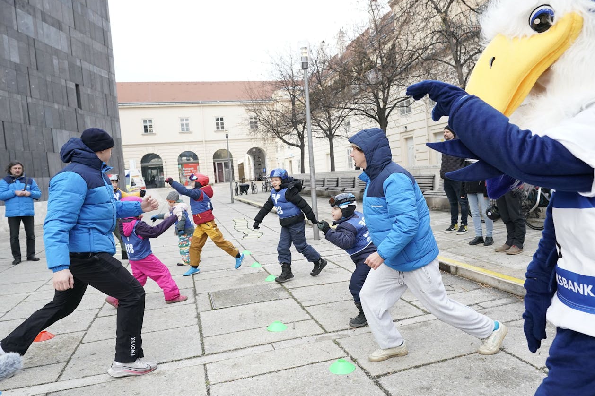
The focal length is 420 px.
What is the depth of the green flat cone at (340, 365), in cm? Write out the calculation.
Opposite edges: (329, 366), (355, 366)
True size ≈ 19.1 cm
Apparent size = 355 − 329 = 26 px
Distance = focal length × true size ÷ apparent size = 420 × 19.1 ÷ 26 = 308.5 cm
